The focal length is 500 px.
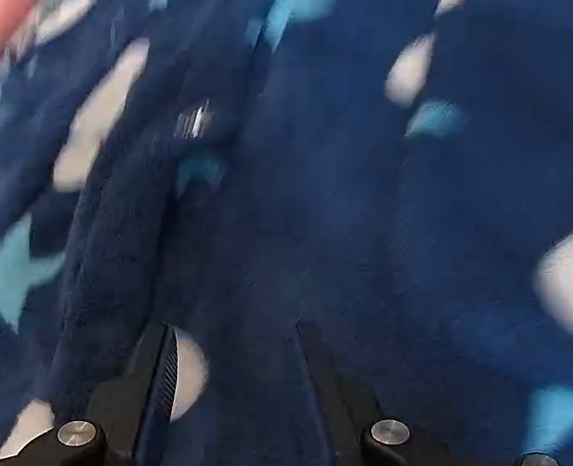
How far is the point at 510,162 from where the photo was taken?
13.0cm

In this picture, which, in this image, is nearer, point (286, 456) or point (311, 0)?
point (286, 456)

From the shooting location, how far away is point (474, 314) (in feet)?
0.371

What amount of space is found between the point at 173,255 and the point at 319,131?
0.061 metres

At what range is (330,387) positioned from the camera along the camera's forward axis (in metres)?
0.090

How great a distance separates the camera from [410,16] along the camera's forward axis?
0.582 ft

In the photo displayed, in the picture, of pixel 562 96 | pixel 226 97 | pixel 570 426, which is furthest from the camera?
pixel 226 97

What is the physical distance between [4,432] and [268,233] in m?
0.110

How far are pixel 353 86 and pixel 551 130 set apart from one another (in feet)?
0.223

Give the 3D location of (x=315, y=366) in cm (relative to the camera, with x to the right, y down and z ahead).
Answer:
(0.6, 2.6, 9.6)

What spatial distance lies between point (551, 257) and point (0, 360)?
17.7 cm

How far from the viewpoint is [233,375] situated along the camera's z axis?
12.7 cm

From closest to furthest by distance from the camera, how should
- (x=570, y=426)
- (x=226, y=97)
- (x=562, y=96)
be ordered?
(x=570, y=426), (x=562, y=96), (x=226, y=97)

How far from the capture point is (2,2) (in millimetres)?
547

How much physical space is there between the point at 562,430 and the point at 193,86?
0.554 ft

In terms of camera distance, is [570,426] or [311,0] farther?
[311,0]

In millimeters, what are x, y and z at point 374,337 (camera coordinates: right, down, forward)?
(21, 25, 119)

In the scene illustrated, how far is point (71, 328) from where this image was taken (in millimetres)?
141

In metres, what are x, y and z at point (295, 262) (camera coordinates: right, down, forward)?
(0.003, 0.008, 0.137)

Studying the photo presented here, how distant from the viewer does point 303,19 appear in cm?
19.3

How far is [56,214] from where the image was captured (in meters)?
0.186

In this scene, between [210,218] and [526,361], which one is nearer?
[526,361]

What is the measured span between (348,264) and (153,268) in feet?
0.199
